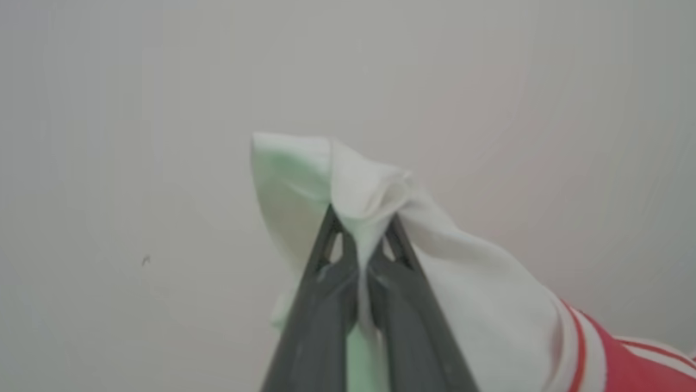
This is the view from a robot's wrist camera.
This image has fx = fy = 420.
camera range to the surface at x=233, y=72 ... 346 mm
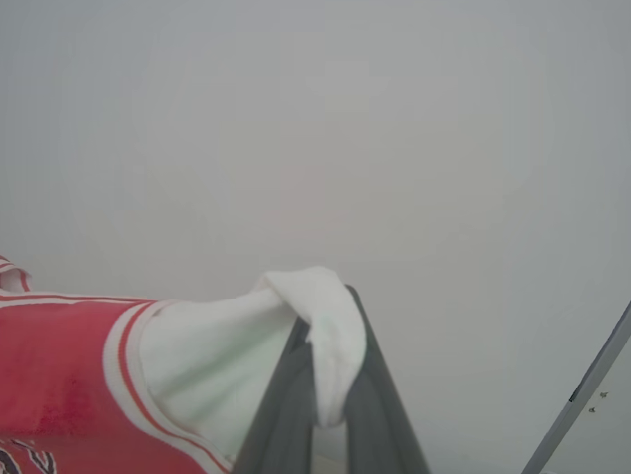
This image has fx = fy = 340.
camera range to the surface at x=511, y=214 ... 445 mm
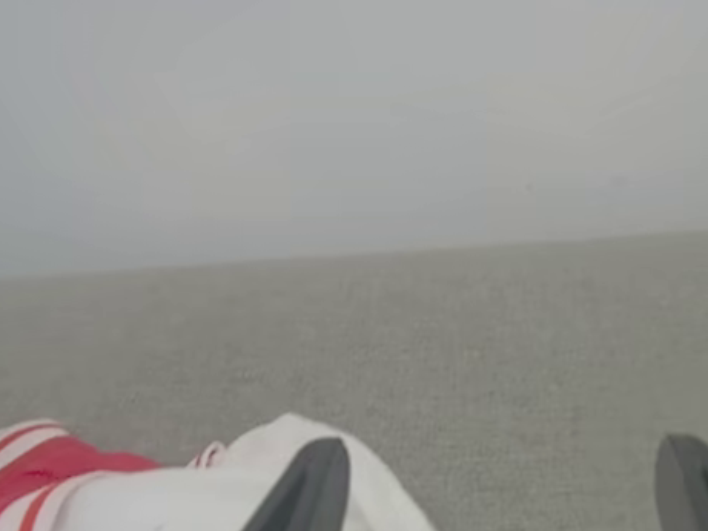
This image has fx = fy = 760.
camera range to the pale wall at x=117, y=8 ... 515 mm
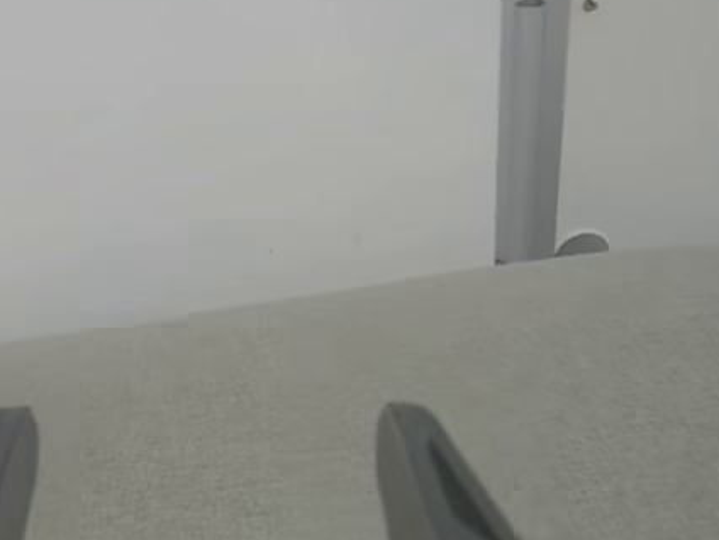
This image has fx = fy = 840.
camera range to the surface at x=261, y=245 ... 630 mm
